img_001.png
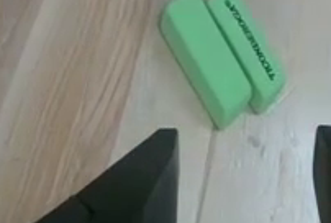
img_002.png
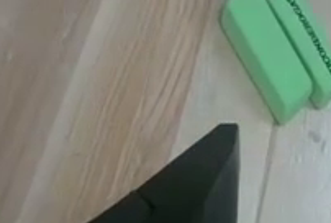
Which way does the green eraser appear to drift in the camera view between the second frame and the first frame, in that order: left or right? Left.
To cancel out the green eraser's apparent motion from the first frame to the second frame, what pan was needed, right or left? Right.
